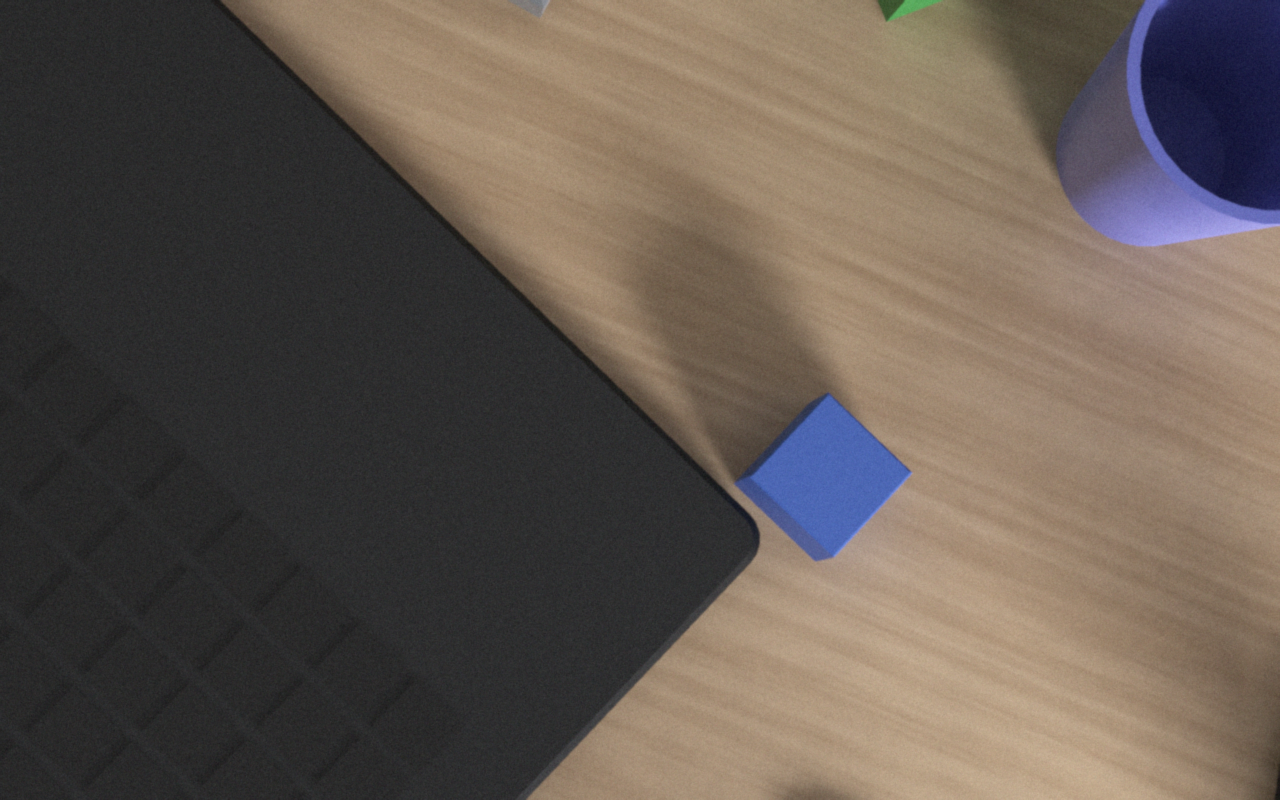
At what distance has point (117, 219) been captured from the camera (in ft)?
2.382

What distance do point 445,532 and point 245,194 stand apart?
94 mm

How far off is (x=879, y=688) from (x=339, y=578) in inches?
5.37

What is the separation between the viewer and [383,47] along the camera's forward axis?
75.1cm

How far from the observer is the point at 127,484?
0.720 meters

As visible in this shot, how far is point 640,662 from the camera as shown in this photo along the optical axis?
0.730 m

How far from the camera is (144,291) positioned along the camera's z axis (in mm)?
725

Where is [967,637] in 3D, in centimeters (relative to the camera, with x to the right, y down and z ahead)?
(8.1, 5.9, 75.3)

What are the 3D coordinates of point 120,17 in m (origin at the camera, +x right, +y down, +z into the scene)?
(-0.125, -0.092, 0.731)

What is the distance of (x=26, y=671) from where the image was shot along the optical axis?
713mm

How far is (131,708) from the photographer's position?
0.715 meters

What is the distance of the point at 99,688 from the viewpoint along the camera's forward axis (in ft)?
2.345

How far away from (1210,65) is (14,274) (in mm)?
296

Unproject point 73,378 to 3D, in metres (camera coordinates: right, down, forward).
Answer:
(-0.134, -0.005, 0.721)

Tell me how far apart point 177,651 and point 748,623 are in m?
0.139

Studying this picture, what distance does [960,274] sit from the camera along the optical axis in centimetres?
76.2

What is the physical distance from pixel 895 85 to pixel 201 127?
0.174 meters

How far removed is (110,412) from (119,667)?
6.1cm
